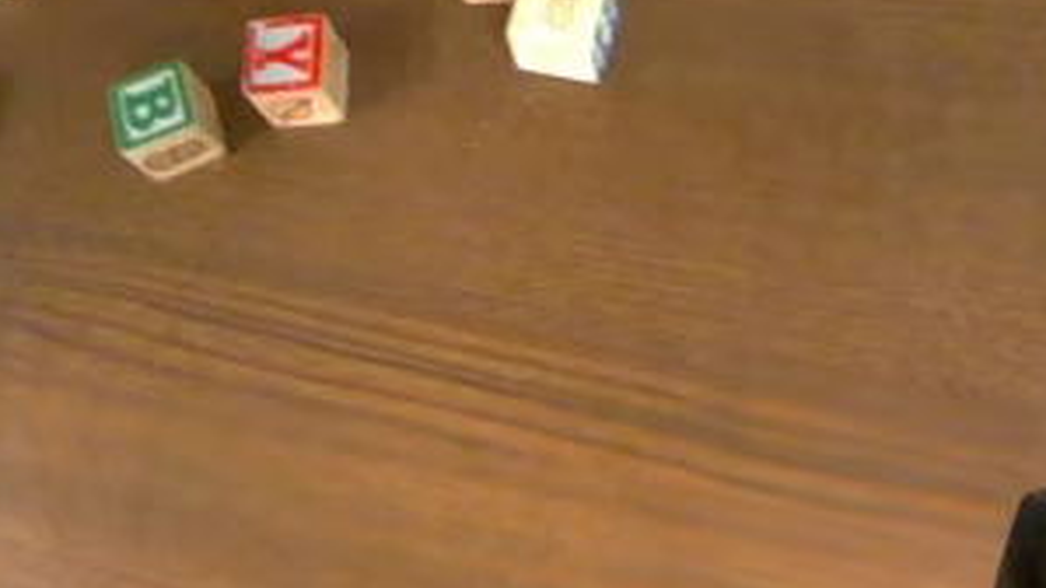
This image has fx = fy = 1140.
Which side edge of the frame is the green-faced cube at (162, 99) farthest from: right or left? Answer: right
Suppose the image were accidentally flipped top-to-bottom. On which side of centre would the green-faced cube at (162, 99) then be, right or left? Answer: left
